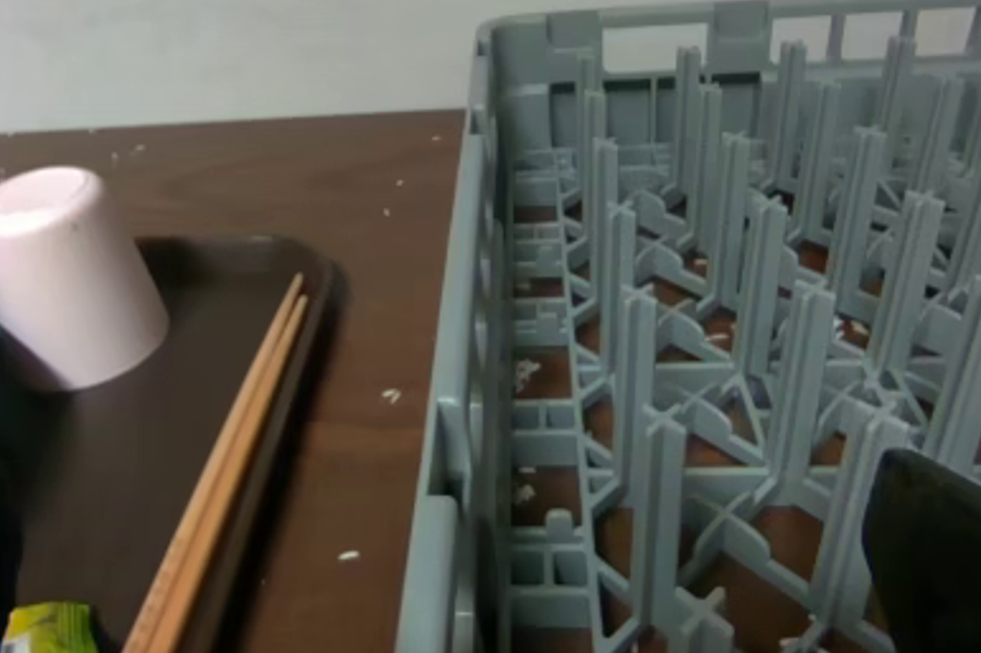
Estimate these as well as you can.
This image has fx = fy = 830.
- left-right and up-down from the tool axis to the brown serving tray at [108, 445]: 5.6 inches left, then 6.1 inches down
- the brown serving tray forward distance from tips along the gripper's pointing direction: 7.9 inches
